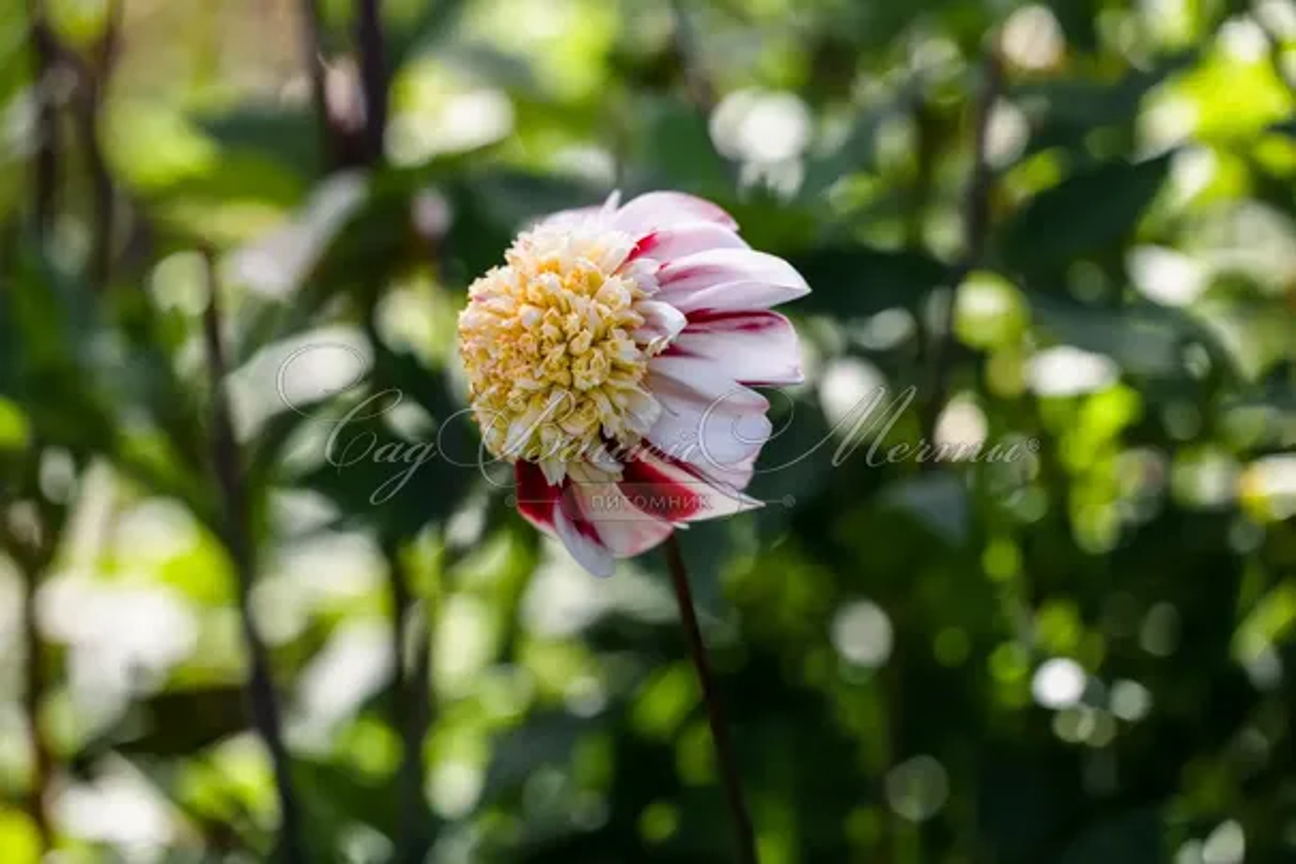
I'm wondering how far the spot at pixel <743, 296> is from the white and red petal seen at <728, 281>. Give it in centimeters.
0.4 cm.
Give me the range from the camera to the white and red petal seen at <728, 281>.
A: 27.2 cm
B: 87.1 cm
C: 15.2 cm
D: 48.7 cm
D
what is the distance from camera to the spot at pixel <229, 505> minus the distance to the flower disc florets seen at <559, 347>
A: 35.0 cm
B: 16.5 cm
B
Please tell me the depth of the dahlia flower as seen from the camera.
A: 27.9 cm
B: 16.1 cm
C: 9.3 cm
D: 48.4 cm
D
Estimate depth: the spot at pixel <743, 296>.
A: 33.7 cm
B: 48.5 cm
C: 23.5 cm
B
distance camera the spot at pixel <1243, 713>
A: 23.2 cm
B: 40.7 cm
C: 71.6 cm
C
